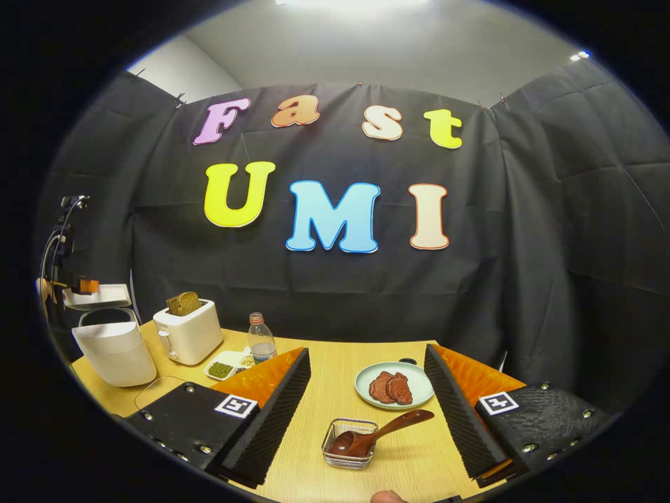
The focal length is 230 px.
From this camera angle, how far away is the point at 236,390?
0.259 ft

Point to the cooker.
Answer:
(114, 353)

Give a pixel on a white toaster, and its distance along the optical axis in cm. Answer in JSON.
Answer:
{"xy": [188, 335], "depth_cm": 49.7}

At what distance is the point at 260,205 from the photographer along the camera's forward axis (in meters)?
0.916

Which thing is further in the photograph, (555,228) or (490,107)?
(490,107)

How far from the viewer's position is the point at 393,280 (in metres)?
0.887

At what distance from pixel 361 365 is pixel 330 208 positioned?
0.676m

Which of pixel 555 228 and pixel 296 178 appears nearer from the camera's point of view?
pixel 555 228

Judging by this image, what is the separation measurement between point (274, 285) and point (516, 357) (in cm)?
103.1

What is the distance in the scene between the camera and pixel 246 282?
91.4 centimetres

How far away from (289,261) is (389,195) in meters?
0.523

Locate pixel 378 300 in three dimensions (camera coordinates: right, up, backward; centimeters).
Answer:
(17.5, -22.9, -88.8)

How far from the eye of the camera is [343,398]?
427mm

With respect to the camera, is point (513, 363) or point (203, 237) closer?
point (513, 363)

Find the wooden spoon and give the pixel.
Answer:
(382,433)

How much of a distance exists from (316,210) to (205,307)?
1.965 feet

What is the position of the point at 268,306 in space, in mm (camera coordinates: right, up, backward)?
(-290, -261, -910)

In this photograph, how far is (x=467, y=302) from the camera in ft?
2.718

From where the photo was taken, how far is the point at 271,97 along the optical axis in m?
0.948

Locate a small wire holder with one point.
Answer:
[347,462]

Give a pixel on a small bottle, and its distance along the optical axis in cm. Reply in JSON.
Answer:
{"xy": [259, 340], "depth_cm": 46.3}

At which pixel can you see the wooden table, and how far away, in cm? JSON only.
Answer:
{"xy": [329, 391], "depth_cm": 45.8}

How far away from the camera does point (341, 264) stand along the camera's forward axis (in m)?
0.906
